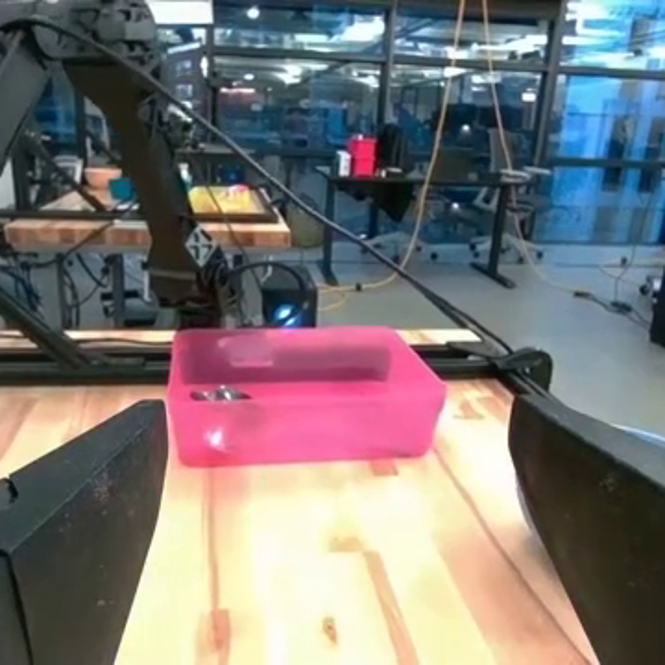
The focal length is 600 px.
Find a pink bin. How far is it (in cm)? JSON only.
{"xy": [359, 414], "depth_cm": 53.8}
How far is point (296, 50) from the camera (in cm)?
418.0
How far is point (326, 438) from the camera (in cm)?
54.1
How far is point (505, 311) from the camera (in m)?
3.87
